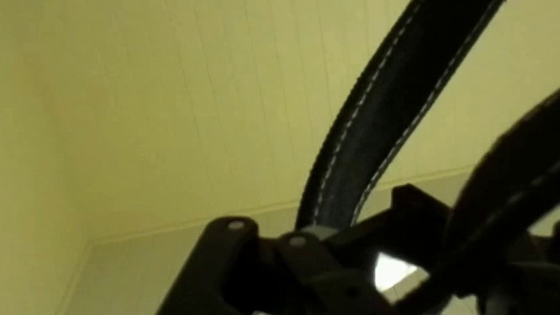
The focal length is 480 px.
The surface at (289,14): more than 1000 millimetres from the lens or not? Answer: yes
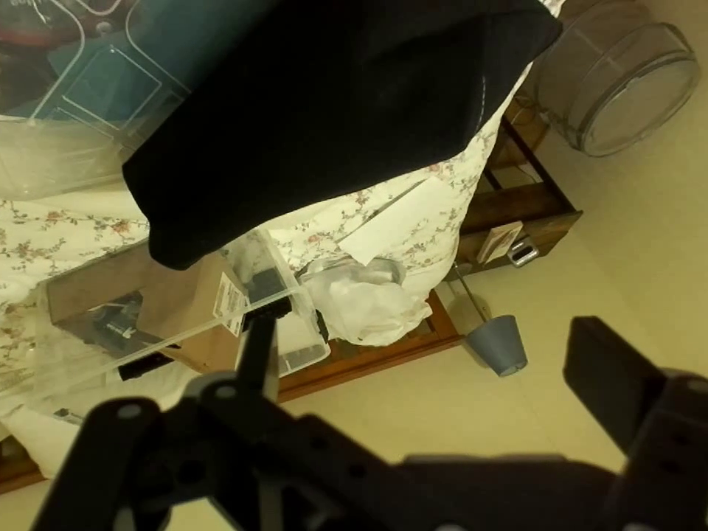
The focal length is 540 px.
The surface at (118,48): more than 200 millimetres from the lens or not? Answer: yes
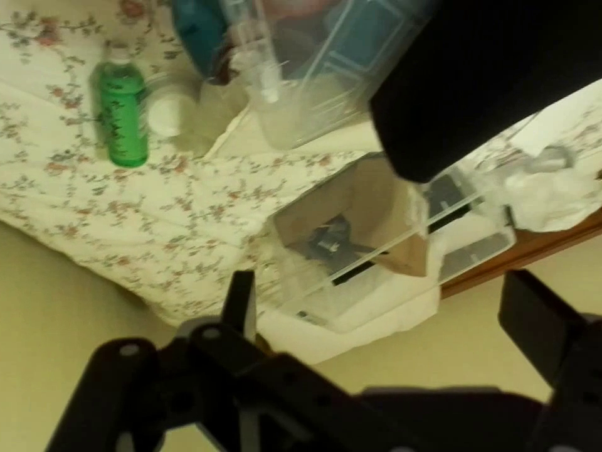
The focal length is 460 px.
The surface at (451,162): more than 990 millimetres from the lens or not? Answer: no
